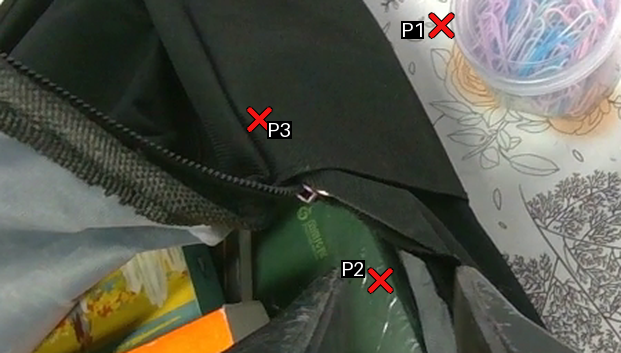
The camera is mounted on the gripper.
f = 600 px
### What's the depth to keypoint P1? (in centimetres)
26.8 cm

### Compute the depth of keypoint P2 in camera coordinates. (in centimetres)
21.2 cm

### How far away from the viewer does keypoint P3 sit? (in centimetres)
20.1 cm

